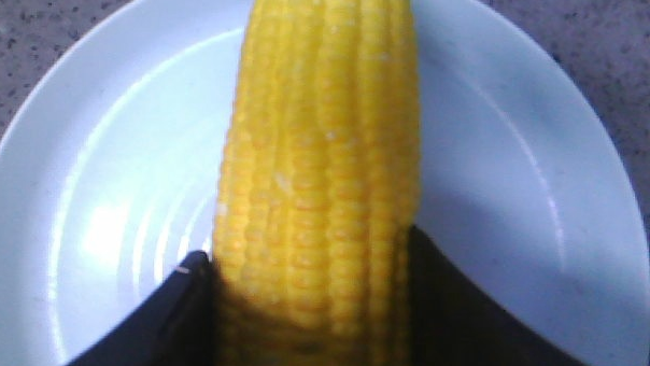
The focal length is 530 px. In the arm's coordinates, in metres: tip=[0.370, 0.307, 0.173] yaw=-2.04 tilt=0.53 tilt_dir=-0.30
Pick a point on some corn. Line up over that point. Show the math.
Corn: pixel (323, 188)
Where the gripper would land: (316, 288)
Gap right in the image ≈ 0.004 m
Gap up in the image ≈ 0.020 m
Image right, in the arm's axes = (cos(yaw), sin(yaw)) = (cos(-2.04), sin(-2.04)) = (-0.452, -0.892)
Image up, in the arm's axes = (-sin(yaw), cos(yaw)) = (0.892, -0.452)
Move = gap right · image right + gap up · image up = 0.004 · (-0.452, -0.892) + 0.020 · (0.892, -0.452) = (0.016, -0.013) m
Target = tip + move = (0.370, 0.307) + (0.016, -0.013) = (0.386, 0.294) m
Distance to move = √(0.016² + (-0.013)²) = 0.021 m
Lined up before moving (within 0.02 m)? 0.021 ≥ 0.02, so no
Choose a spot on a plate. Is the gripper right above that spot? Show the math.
Plate: pixel (90, 219)
Where the gripper would land: (316, 288)
Gap right in the image ≈ -0.073 m
Gap up in the image ≈ 0.017 m
Image right, in the arm's axes = (cos(yaw), sin(yaw)) = (cos(-2.04), sin(-2.04)) = (-0.452, -0.892)
Image up, in the arm's axes = (-sin(yaw), cos(yaw)) = (0.892, -0.452)
Move = gap right · image right + gap up · image up = -0.073 · (-0.452, -0.892) + 0.017 · (0.892, -0.452) = (0.048, 0.057) m
Target = tip + move = (0.370, 0.307) + (0.048, 0.057) = (0.418, 0.364) m
Distance to move = √(0.048² + 0.057²) = 0.075 m
Lined up (within 0.02 m)? 0.075 ≥ 0.02, so no
